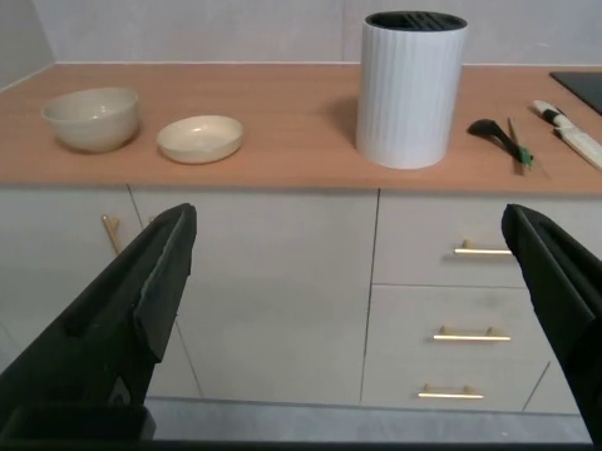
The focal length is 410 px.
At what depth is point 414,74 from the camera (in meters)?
0.502

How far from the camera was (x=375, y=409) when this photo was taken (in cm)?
102.8

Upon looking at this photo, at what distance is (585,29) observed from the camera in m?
0.918

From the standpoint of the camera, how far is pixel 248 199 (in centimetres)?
62.0

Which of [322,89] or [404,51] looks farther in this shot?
[322,89]

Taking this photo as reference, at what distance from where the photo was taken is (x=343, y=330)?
0.789 meters

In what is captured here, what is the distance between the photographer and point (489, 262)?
0.659m

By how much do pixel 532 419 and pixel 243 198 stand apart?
0.920 meters

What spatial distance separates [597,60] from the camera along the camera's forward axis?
954 mm

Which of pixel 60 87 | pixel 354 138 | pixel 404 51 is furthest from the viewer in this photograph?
pixel 60 87

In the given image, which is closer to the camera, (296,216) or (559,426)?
(296,216)

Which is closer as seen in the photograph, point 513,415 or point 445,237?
point 445,237

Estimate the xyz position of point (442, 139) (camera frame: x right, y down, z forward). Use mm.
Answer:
(200, -122, 568)

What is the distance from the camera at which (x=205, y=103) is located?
0.831 metres

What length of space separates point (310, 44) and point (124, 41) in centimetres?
47.0

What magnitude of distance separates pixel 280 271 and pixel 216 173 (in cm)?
21.1

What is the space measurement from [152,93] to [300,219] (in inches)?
19.30

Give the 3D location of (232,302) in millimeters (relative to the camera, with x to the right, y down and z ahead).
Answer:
(-126, 144, 776)

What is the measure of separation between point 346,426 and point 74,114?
0.896 meters

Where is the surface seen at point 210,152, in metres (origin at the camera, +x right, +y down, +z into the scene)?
(-0.129, -0.106, 0.598)

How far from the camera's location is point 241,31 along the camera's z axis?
100.4 centimetres

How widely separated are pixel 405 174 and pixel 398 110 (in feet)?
0.292

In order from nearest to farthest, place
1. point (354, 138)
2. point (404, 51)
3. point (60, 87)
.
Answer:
point (404, 51) < point (354, 138) < point (60, 87)
